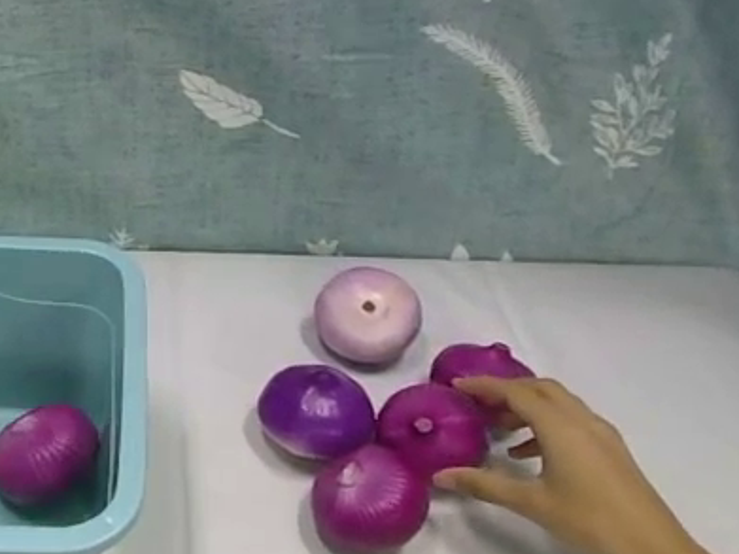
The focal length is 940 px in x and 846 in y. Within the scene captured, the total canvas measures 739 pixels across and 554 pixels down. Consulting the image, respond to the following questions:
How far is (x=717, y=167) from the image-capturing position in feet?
2.853

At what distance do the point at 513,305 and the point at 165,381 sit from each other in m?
0.321

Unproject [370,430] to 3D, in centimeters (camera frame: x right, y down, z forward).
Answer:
(-0.3, 11.6, 68.2)

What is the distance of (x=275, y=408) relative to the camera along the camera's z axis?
675 millimetres

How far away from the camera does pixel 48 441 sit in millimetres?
584

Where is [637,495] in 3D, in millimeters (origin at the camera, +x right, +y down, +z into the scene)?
(139, 131, 594)

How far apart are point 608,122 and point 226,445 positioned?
41.1 cm

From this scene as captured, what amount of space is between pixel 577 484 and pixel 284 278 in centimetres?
31.3

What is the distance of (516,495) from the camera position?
61.5 centimetres

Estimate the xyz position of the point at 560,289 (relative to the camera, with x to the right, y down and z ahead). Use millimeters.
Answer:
(161, 9, 914)

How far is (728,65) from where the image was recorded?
774 millimetres

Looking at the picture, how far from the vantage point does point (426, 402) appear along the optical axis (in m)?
0.683

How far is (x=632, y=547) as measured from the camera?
0.578 meters

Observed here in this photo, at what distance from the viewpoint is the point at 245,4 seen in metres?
0.632

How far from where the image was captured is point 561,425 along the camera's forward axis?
617 mm
